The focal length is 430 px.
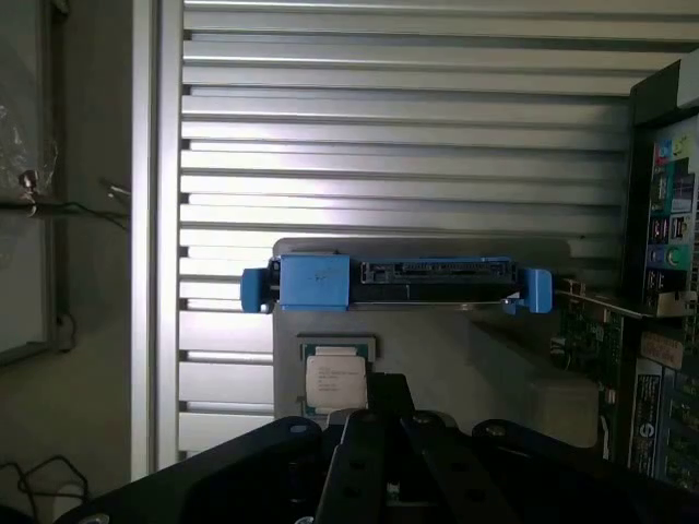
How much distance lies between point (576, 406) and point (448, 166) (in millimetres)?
192

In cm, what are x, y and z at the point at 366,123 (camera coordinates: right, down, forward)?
(1.3, -10.5, 31.5)

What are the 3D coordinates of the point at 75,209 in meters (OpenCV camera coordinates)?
(-0.347, -0.074, 0.541)

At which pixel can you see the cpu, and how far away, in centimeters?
(335, 380), 30.3 centimeters

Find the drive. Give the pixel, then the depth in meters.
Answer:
(393, 283), 0.165 meters

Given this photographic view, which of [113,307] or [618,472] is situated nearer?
[618,472]

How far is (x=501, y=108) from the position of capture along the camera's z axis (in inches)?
12.25

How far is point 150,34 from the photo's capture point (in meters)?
0.314

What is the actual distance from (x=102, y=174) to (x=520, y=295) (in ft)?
3.938

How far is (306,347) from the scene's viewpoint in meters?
0.307

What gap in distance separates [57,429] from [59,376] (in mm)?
153

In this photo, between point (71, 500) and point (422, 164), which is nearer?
point (422, 164)

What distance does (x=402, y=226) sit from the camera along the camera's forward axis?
31.8cm

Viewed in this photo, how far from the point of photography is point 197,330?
1.064 feet

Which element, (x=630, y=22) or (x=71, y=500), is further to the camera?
(x=71, y=500)

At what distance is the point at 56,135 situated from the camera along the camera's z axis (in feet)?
3.549

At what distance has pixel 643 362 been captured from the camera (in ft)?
0.977

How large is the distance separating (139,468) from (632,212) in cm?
40.7

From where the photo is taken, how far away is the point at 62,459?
3.887 ft
